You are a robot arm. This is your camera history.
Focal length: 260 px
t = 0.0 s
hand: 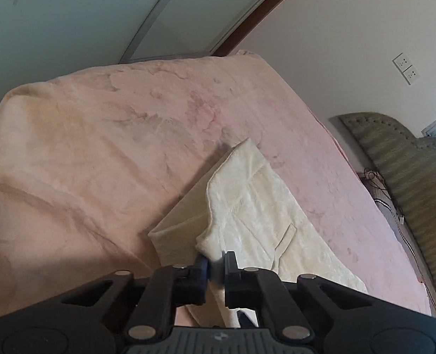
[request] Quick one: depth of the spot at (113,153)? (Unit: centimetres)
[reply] 20.9 cm.
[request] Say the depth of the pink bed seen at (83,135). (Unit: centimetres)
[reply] 19.6 cm.
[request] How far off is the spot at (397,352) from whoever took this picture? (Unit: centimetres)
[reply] 4.2 cm.
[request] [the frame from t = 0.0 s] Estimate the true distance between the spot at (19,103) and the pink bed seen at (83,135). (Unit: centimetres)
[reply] 6.6 cm.
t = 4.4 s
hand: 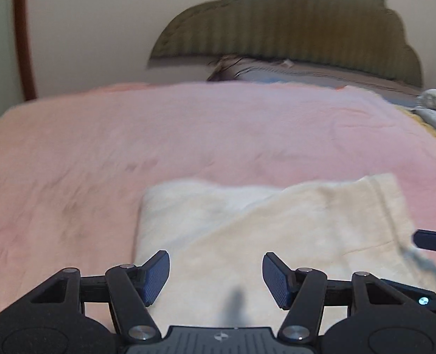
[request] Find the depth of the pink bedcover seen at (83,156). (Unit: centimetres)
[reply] 35.6 cm.
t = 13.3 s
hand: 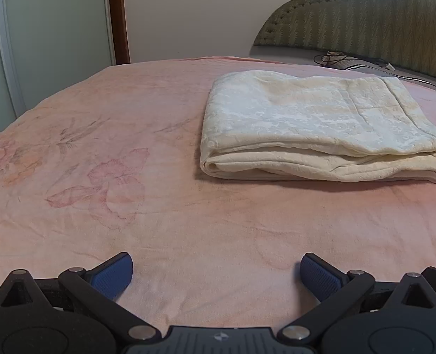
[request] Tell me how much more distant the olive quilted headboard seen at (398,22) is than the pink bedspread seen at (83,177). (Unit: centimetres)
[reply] 80.3 cm.
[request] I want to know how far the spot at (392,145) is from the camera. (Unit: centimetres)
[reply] 20.0 cm.
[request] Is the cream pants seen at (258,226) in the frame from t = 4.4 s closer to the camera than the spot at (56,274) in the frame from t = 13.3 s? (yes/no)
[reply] No.
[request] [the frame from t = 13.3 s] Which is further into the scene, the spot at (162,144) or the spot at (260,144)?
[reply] The spot at (162,144).
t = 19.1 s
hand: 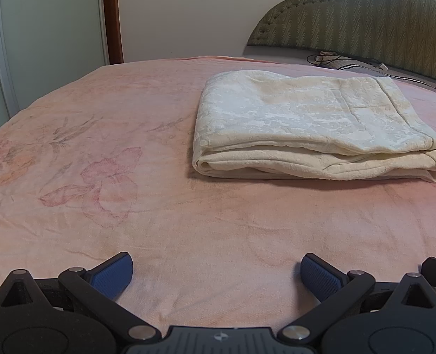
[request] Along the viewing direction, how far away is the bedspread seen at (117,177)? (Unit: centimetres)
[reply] 20.5 cm.
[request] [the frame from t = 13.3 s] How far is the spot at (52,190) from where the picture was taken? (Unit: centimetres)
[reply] 19.1 cm.
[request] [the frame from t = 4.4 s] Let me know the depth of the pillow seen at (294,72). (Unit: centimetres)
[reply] 123.1 cm.
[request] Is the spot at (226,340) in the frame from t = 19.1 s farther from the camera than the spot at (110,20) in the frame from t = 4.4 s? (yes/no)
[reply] No.
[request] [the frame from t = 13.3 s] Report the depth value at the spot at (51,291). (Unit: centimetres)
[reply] 7.8 cm.
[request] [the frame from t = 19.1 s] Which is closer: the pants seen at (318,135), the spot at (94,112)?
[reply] The pants seen at (318,135).
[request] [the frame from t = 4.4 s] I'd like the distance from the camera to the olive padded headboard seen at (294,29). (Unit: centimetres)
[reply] 133.0 cm.
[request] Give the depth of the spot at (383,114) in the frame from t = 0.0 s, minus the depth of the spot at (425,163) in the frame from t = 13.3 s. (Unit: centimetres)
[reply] 105.6 cm.
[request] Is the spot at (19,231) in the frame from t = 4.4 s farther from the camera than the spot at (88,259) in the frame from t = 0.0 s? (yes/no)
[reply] Yes.
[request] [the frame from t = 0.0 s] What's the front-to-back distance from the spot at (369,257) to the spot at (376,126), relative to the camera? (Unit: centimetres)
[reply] 78.6 cm.
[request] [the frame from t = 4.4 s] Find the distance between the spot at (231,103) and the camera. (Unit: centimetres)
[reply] 57.3 cm.
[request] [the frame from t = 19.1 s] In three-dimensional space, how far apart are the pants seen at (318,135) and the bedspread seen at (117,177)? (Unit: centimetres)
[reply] 16.5 cm.
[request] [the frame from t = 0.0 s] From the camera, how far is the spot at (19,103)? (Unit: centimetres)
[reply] 16.6 cm.
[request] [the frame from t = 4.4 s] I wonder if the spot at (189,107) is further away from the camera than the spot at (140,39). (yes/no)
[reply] No.
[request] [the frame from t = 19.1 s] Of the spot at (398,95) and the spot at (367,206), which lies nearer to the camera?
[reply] The spot at (367,206).
